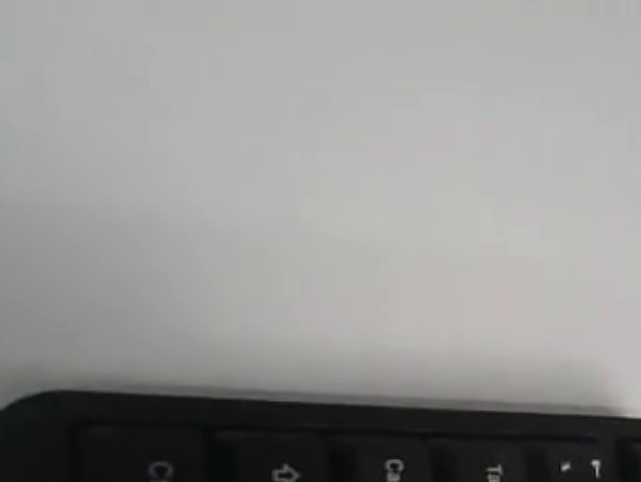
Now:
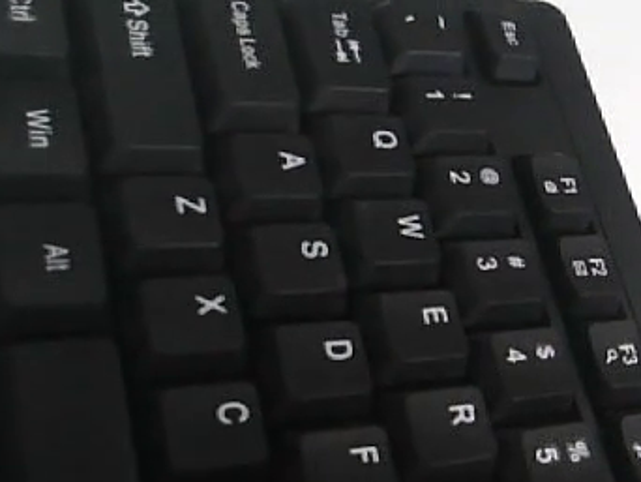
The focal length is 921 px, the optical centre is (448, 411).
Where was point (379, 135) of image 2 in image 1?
out of view
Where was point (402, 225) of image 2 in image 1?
out of view
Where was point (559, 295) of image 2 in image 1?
out of view
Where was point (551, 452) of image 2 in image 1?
out of view
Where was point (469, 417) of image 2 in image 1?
out of view
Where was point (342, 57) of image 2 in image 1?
out of view
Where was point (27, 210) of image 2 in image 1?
out of view
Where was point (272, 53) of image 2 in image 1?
out of view
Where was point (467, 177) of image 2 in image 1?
out of view
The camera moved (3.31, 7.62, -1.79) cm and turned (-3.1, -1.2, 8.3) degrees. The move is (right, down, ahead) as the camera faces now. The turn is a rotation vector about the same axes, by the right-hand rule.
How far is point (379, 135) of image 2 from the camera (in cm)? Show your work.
Same point in image 1: out of view, so can't triangulate
Depth by eye ≈ 17.2 cm
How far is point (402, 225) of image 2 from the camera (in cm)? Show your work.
Same point in image 1: out of view, so can't triangulate
Depth by eye ≈ 16.5 cm
